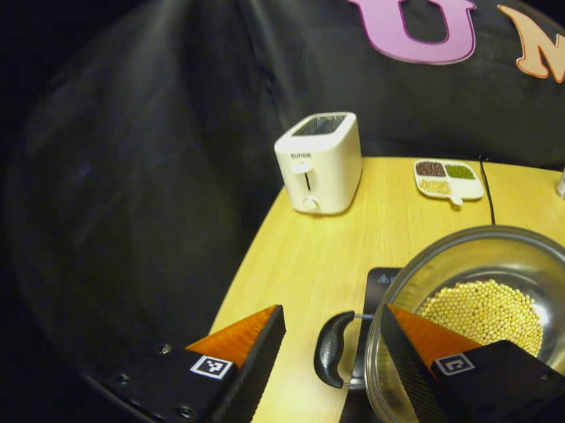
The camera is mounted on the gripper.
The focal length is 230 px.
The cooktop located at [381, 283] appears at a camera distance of 23.2 cm.
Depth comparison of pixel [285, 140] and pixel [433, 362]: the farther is pixel [285, 140].
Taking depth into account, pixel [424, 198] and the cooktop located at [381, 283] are 25.6 cm apart.
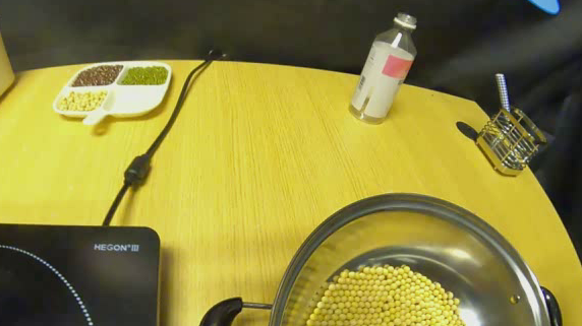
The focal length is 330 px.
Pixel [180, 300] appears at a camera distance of 21.8 cm.
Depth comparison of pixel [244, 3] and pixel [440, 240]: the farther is pixel [244, 3].
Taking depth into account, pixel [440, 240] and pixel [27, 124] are 49.6 cm apart.
